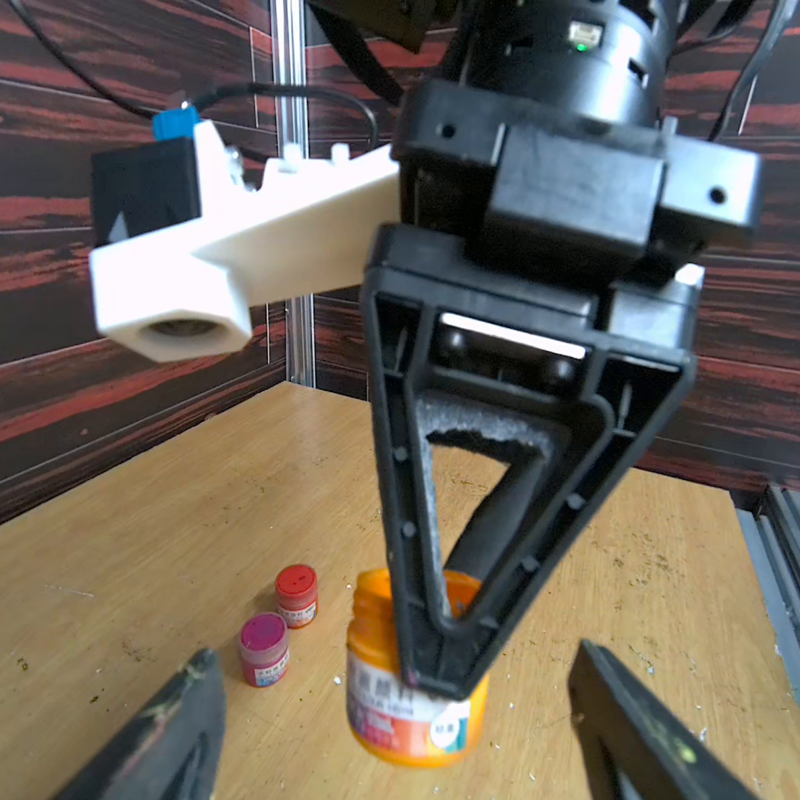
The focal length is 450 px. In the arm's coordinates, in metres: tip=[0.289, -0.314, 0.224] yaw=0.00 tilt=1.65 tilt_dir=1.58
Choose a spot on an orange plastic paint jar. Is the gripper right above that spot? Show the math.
Orange plastic paint jar: at (420, 722)
Where the gripper would land: (392, 673)
Gap right in the image ~ 0.006 m
Gap up in the image ~ -0.003 m
Image right, in the arm's axes = (cos(yaw), sin(yaw)) = (cos(0.00), sin(0.00)) = (1.000, 0.000)
Image up, in the arm's axes = (-sin(yaw), cos(yaw)) = (0.000, 1.000)
Move = gap right * image right + gap up * image up = 0.006 * (1.000, 0.000) + (-0.003) * (0.000, 1.000) = (0.006, -0.003) m
Target = tip + move = (0.289, -0.314) + (0.006, -0.003) = (0.295, -0.317) m
Length of the move = sqrt(0.006**2 + (-0.003)**2) = 0.007 m
Lined up (within 0.02 m)? 0.007 < 0.02, so yes
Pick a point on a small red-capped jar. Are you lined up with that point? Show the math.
Small red-capped jar: at (297, 595)
Where the gripper would land: (392, 673)
Gap right in the image ~ -0.071 m
Gap up in the image ~ 0.203 m
Image right, in the arm's axes = (cos(yaw), sin(yaw)) = (cos(0.00), sin(0.00)) = (1.000, 0.000)
Image up, in the arm's axes = (-sin(yaw), cos(yaw)) = (0.000, 1.000)
Move = gap right * image right + gap up * image up = -0.071 * (1.000, 0.000) + 0.203 * (0.000, 1.000) = (-0.071, 0.203) m
Target = tip + move = (0.289, -0.314) + (-0.071, 0.203) = (0.218, -0.111) m
Length of the move = sqrt((-0.071)**2 + 0.203**2) = 0.215 m
Lined up (within 0.02 m)? 0.215 >= 0.02, so no
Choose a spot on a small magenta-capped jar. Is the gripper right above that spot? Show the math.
Small magenta-capped jar: at (264, 649)
Where the gripper would land: (392, 673)
Gap right in the image ~ -0.084 m
Gap up in the image ~ 0.156 m
Image right, in the arm's axes = (cos(yaw), sin(yaw)) = (cos(0.00), sin(0.00)) = (1.000, 0.000)
Image up, in the arm's axes = (-sin(yaw), cos(yaw)) = (0.000, 1.000)
Move = gap right * image right + gap up * image up = -0.084 * (1.000, 0.000) + 0.156 * (0.000, 1.000) = (-0.084, 0.156) m
Target = tip + move = (0.289, -0.314) + (-0.084, 0.156) = (0.205, -0.158) m
Length of the move = sqrt((-0.084)**2 + 0.156**2) = 0.177 m
Lined up (within 0.02 m)? 0.177 >= 0.02, so no
